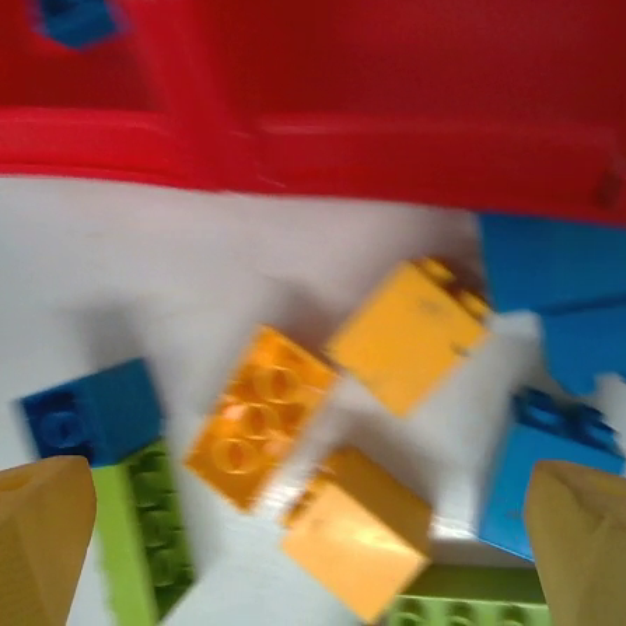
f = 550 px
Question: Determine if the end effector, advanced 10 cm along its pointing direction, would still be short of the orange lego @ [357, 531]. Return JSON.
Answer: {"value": false}

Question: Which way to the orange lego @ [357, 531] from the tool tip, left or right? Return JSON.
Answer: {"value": "right"}

